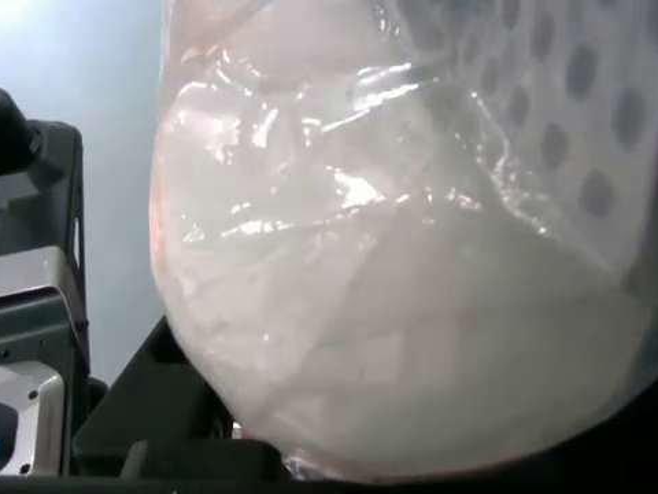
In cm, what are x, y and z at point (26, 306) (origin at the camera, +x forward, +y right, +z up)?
(43.1, -28.1, -5.6)

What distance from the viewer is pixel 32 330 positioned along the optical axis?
1.414 ft

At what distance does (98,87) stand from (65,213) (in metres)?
0.371

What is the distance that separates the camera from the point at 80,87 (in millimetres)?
766

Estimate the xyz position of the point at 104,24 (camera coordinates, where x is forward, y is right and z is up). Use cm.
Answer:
(73.9, -35.9, 35.9)

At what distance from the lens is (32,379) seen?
0.393m

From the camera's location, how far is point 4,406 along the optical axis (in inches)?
14.97

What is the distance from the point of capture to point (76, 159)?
54.8 cm

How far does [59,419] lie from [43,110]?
1.922 feet

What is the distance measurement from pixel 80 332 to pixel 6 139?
228 millimetres

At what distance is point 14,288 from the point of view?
1.409ft

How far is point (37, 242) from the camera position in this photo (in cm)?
47.0

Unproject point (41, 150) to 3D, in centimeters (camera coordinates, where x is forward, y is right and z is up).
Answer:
(53.1, -32.9, 11.1)

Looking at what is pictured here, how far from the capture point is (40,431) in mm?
365

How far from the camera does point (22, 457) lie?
35.4 centimetres
